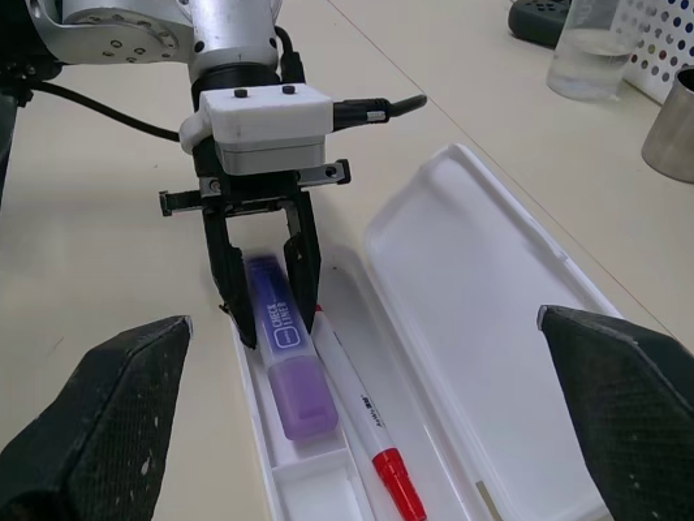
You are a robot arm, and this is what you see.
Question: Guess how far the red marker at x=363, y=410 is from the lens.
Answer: 10.1 inches

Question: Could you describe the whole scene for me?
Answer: A robot arm with a black two-fingered gripper reaches into an open white case on a pale tabletop, with its fingers around a purple pen-like item. A white marker with a red cap lies beside it in the case. Dark gripper fingers show at the left and right edges, and a clear cup and a metallic cup stand toward the upper right.

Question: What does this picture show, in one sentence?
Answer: A robot gripper is holding or reaching for a purple pen-like item in an open white case that also contains a red-capped marker.

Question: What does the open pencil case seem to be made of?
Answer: White plastic

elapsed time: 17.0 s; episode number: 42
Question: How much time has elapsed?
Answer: The elapsed time is 17.0 s.

